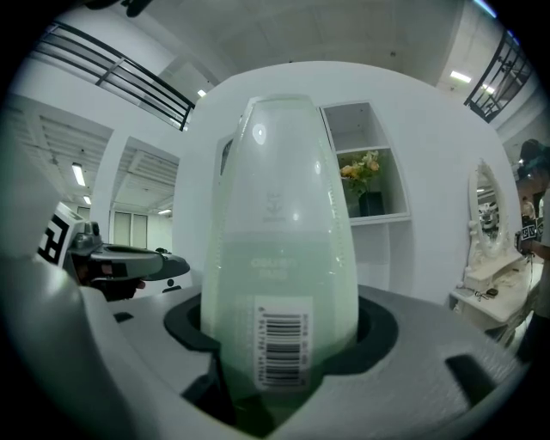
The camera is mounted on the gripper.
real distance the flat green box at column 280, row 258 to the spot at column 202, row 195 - 54.5 in
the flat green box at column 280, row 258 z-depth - 2.3 in
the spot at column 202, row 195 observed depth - 47.1 in
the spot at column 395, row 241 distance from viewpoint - 20.4 in
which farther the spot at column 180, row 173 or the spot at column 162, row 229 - The spot at column 162, row 229
